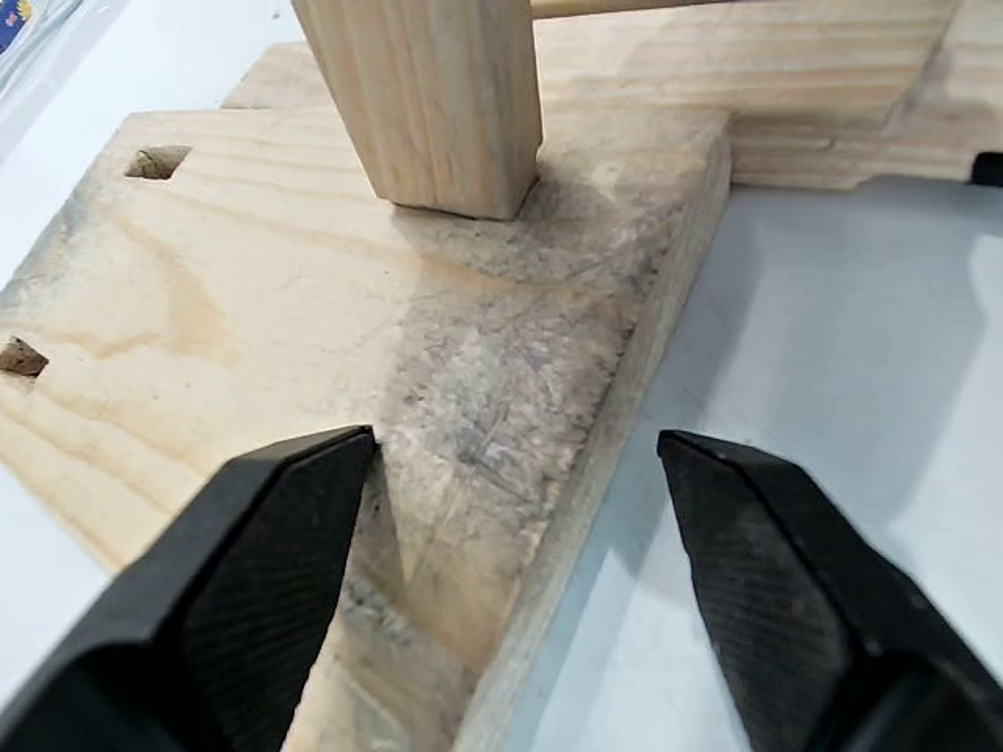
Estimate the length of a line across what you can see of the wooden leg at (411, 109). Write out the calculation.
True size ~ 4.4 cm
Opposite edges: (340, 109), (539, 109)
Size in the image = 539 - 340 = 199 px
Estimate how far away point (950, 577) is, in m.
0.088
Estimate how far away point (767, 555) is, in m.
0.061
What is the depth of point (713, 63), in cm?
12.4
